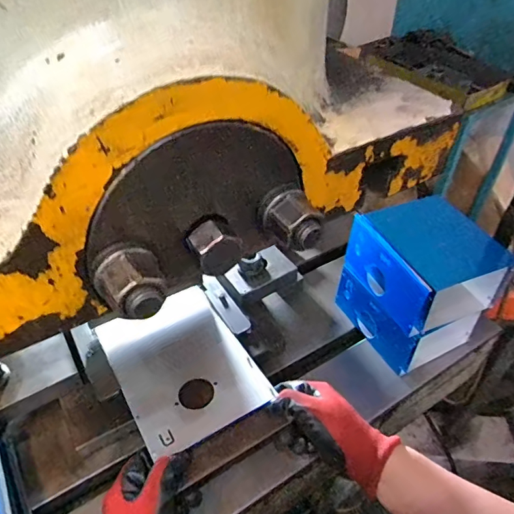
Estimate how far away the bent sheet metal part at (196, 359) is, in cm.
53.4
